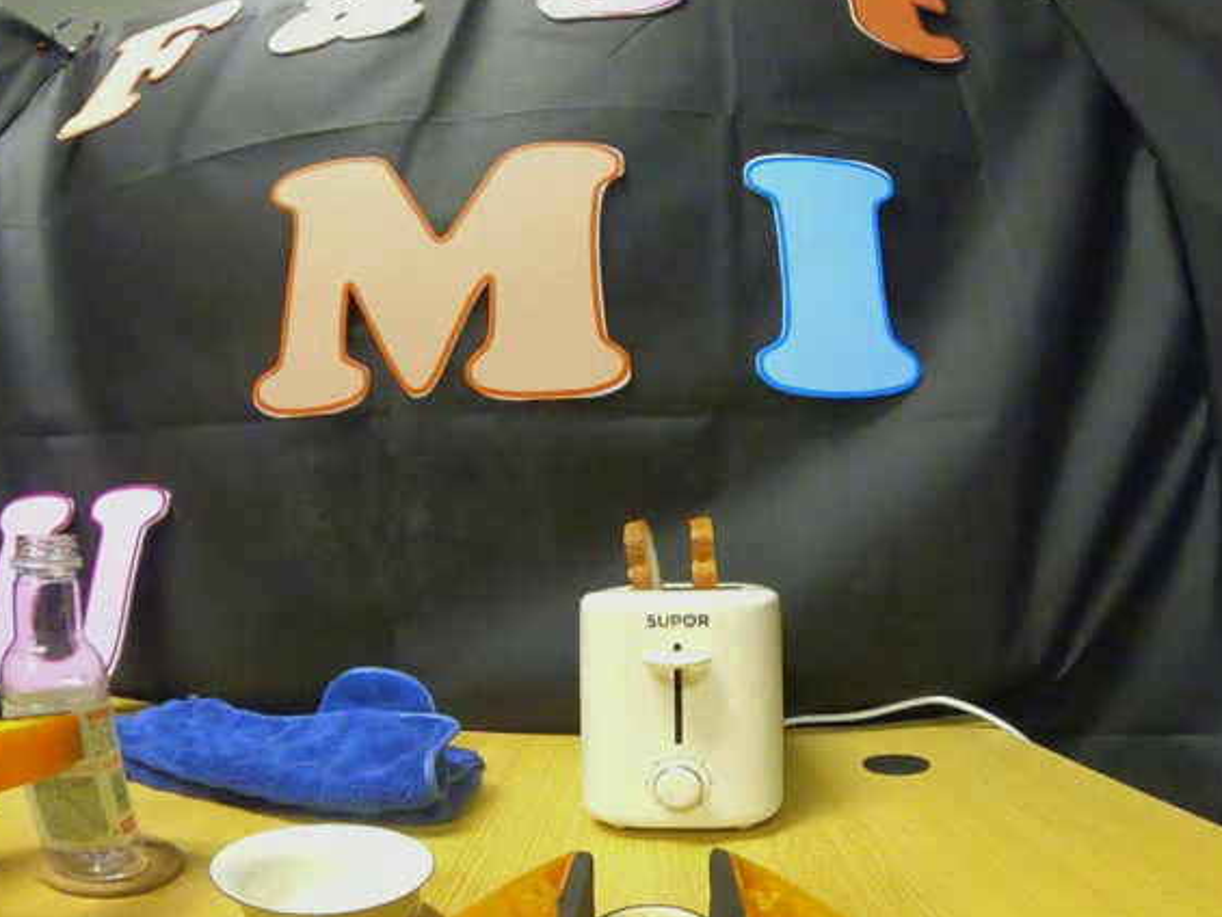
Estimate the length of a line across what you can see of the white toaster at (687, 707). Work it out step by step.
Physical size ≈ 12.4 cm
Edges: (580, 707), (781, 707)
Apparent size = 781 - 580 = 201 px
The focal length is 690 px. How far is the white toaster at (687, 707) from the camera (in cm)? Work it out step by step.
Depth = focal length · physical size / apparent size = 690 · 12.4 / 201 = 42.6 cm
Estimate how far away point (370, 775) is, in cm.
40.0
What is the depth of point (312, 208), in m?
0.554
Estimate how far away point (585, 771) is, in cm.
43.0
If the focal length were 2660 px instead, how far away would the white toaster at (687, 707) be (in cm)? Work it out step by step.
Depth = focal length · physical size / apparent size = 2660 · 12.4 / 201 = 164.1 cm
